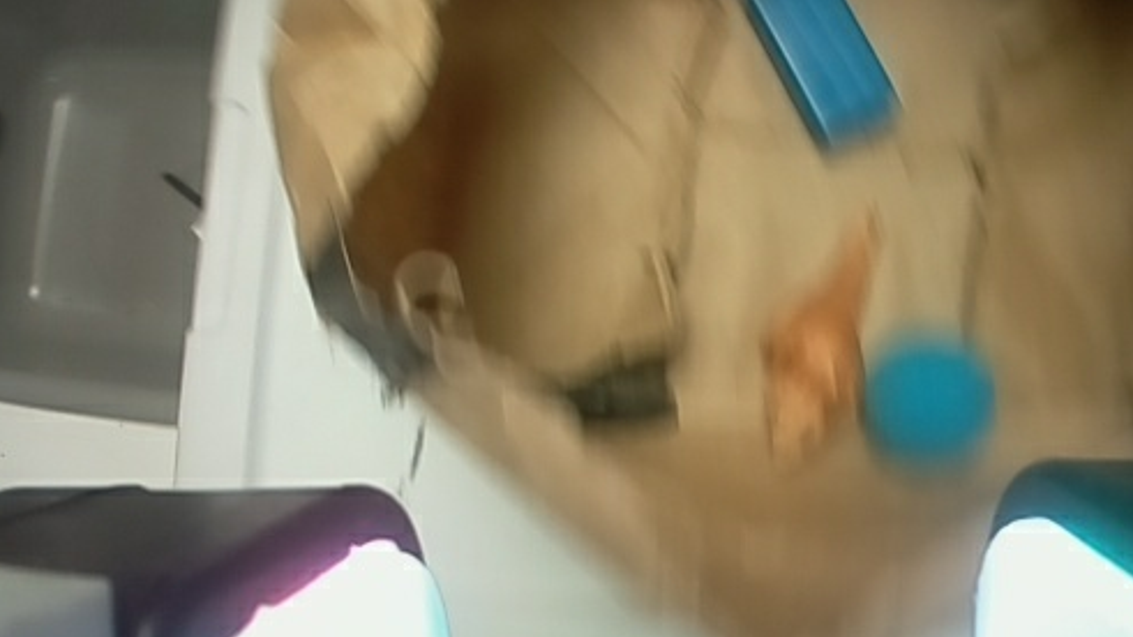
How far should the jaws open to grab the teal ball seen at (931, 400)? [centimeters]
Approximately 3.7 cm.
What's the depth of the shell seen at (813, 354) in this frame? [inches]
I'd estimate 9.3 in.
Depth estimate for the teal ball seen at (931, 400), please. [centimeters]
Depth: 22.6 cm.
